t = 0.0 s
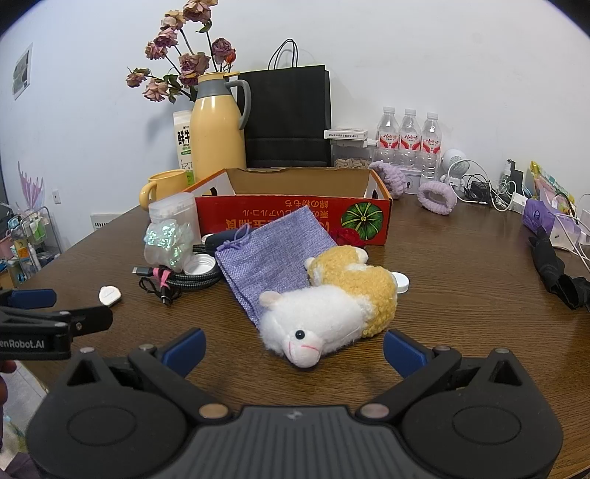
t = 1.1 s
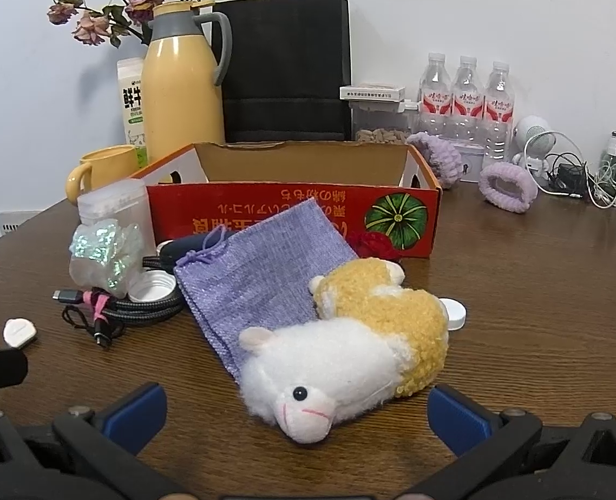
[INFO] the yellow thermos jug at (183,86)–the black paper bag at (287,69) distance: 0.194 meters.
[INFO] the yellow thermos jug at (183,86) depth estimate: 0.577 meters.
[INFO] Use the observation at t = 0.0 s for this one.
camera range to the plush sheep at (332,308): 0.197 meters.
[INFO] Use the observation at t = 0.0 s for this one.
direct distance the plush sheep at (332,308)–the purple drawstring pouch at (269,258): 0.089 meters.
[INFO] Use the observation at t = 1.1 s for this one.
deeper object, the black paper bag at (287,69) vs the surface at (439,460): The black paper bag at (287,69).
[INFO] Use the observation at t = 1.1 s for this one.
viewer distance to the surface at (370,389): 0.186 meters.
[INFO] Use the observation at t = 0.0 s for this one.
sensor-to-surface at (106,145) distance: 0.921 meters.
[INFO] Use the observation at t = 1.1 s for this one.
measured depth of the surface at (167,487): 0.056 meters.
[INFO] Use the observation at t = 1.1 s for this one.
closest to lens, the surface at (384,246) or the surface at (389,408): The surface at (389,408).
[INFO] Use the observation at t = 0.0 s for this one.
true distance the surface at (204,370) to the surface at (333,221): 0.258 meters.
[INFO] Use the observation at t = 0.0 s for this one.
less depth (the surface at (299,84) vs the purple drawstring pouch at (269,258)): The purple drawstring pouch at (269,258).
